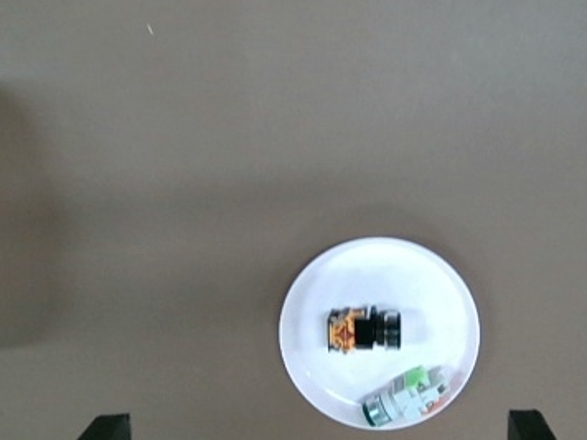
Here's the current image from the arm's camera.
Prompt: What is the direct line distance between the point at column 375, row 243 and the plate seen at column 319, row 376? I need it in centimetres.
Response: 14.2

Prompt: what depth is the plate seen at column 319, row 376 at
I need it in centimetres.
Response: 61.6

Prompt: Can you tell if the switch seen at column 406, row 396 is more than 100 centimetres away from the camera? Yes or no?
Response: No

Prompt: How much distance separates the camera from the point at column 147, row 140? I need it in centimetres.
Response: 60.3

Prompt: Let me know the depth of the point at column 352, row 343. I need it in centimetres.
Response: 58.0

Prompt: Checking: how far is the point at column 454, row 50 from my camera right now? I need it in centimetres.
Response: 55.0

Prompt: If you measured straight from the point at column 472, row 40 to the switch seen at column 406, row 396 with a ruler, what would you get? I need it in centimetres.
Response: 32.8

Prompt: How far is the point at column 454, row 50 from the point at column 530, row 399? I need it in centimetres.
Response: 33.8

